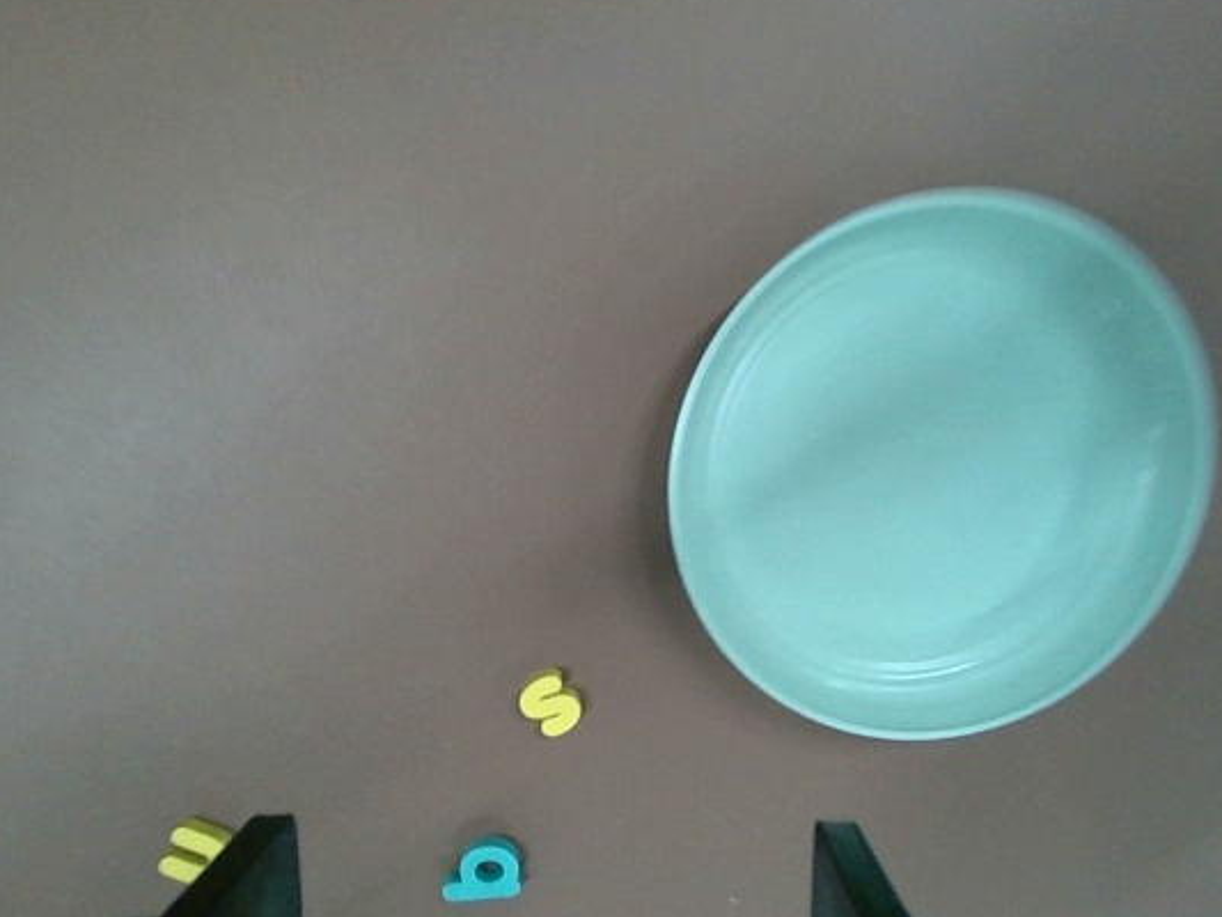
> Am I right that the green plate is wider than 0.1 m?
yes
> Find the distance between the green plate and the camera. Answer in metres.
Seen from the camera, the green plate lies at a depth of 0.334 m.
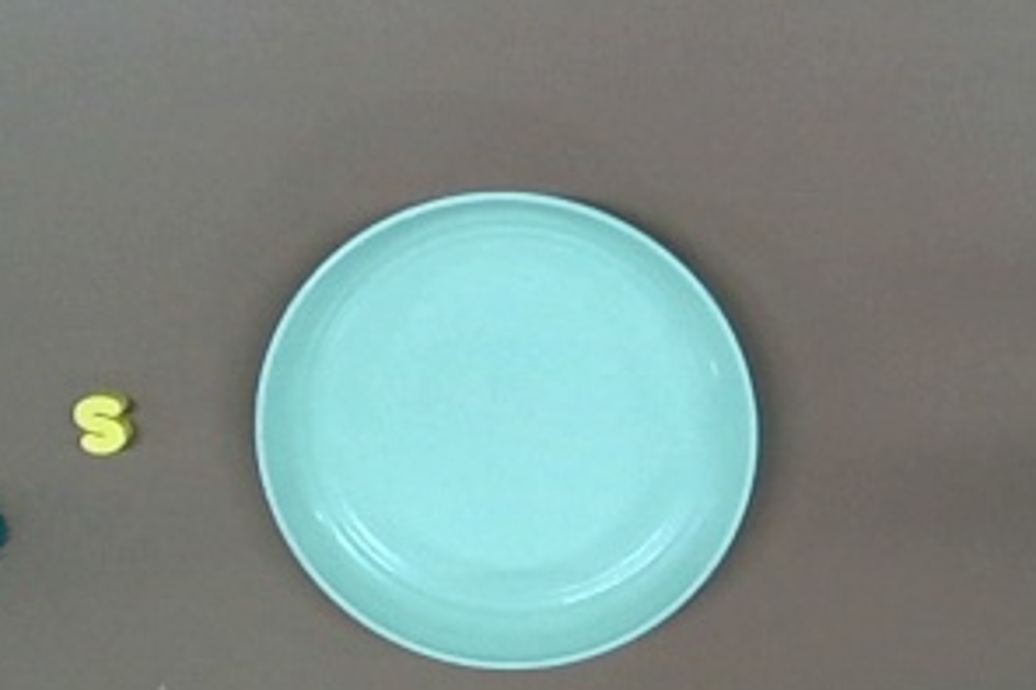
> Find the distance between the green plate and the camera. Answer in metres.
Seen from the camera, the green plate lies at a depth of 0.555 m.
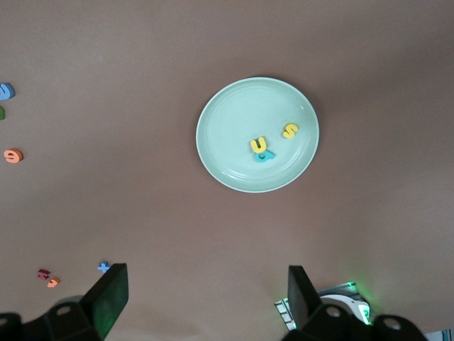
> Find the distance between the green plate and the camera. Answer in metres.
Seen from the camera, the green plate lies at a depth of 0.468 m.
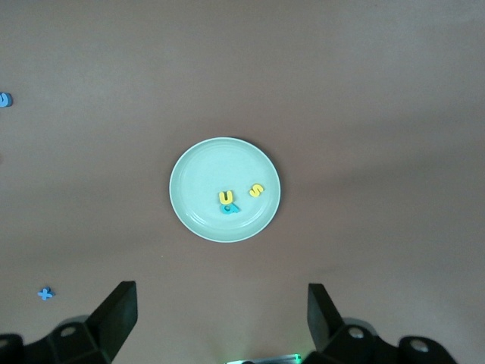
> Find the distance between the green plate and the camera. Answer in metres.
Seen from the camera, the green plate lies at a depth of 0.549 m.
